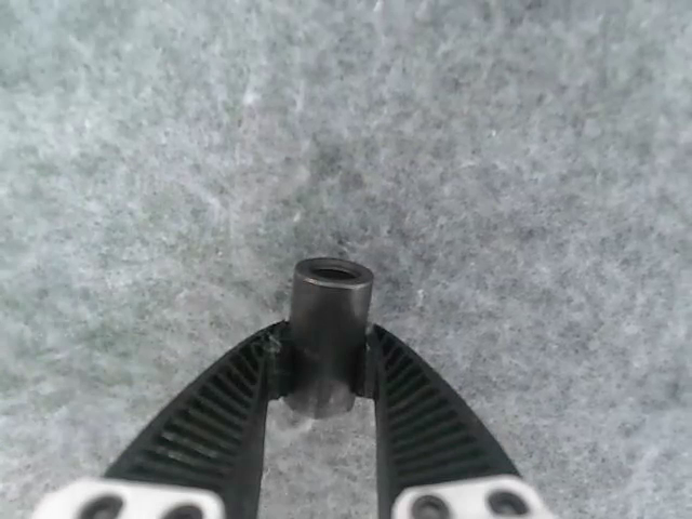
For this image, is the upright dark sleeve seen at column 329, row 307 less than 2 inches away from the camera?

No.

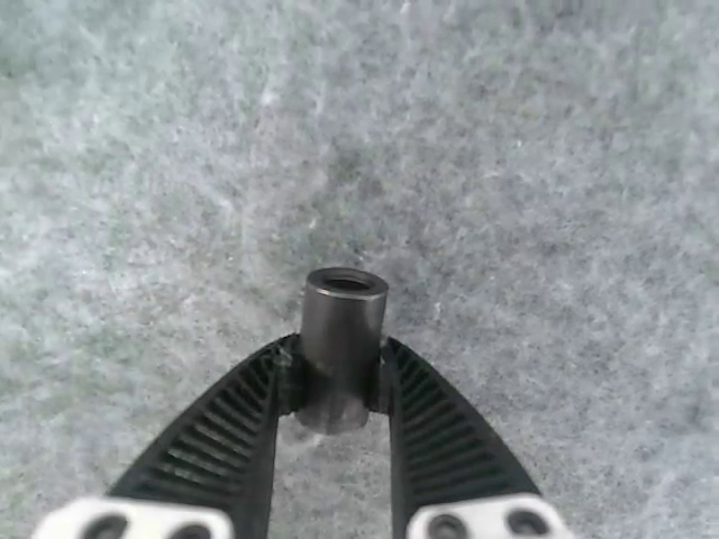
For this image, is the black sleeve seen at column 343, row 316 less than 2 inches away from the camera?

No.

